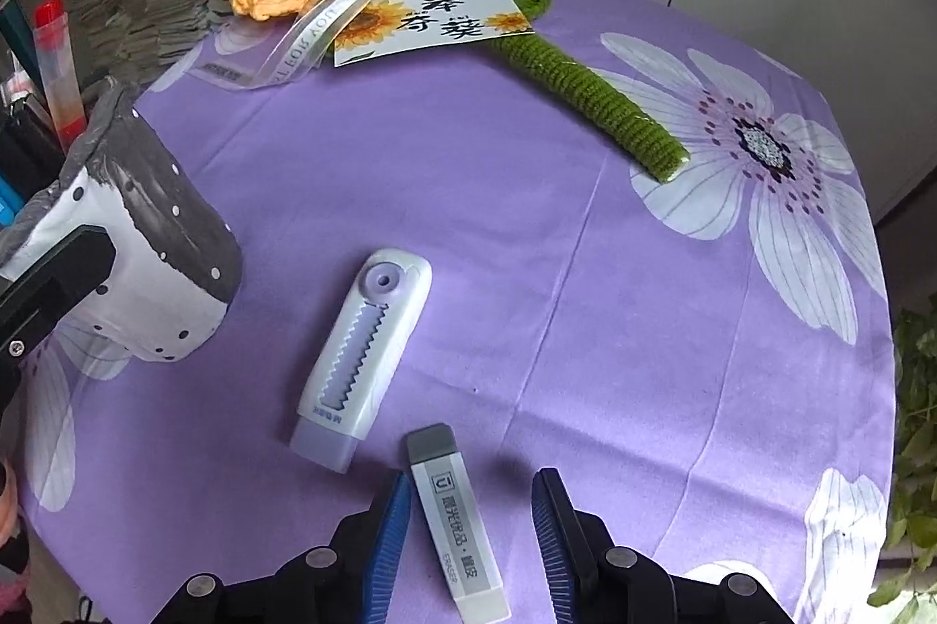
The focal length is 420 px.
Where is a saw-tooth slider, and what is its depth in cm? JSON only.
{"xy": [363, 361], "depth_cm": 12.5}
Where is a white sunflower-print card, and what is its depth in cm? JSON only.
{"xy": [430, 22], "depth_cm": 16.9}
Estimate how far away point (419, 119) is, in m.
0.177
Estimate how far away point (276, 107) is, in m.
0.183
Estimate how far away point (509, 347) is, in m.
0.142
